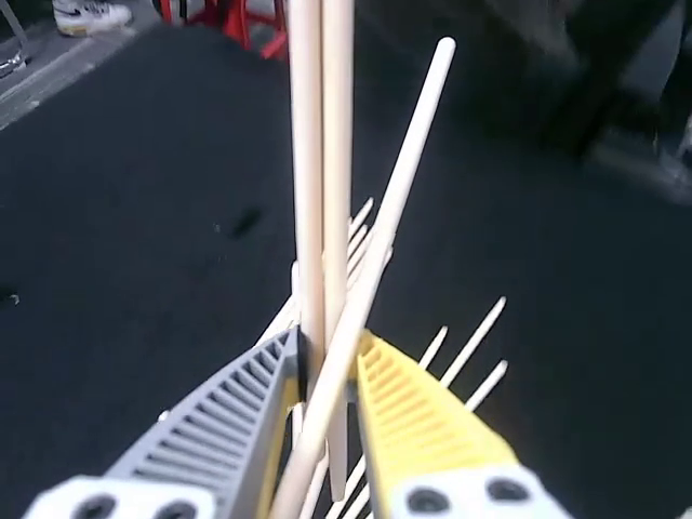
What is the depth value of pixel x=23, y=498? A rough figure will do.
About 11 inches.
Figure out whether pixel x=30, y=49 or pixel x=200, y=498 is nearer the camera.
Pixel x=200, y=498.
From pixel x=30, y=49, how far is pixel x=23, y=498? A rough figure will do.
About 54 inches.
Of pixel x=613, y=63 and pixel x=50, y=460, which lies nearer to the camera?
Pixel x=50, y=460.
